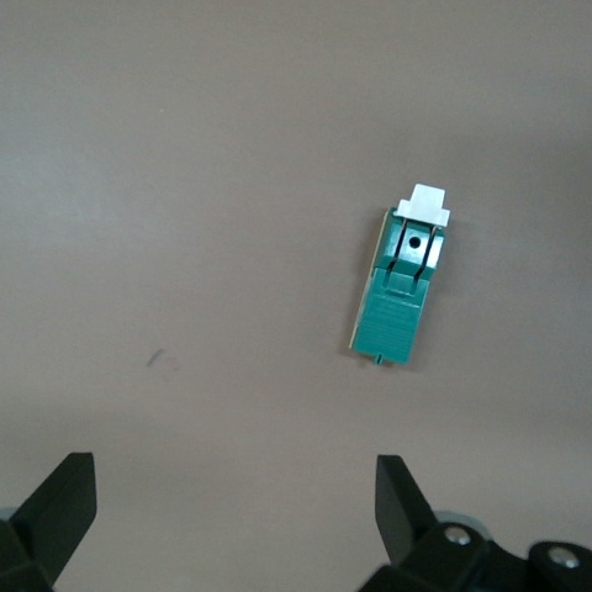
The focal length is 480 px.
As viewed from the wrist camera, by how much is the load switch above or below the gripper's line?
5.3 centimeters up
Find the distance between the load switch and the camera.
36.9 centimeters
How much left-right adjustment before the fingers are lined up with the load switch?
11.4 centimeters to the right
